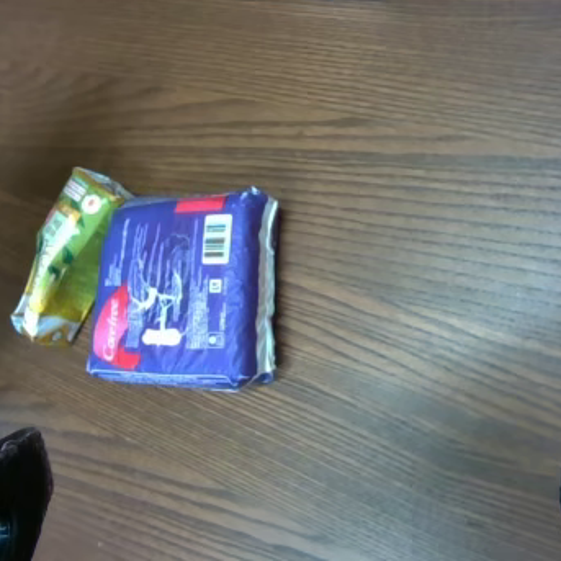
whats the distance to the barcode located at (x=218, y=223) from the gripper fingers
26.2 cm
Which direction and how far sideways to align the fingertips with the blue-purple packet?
7.7 cm to the left
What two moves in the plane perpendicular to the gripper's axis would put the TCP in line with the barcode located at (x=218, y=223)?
5.6 cm to the left, then 4.7 cm down
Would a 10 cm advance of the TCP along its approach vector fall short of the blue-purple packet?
Yep
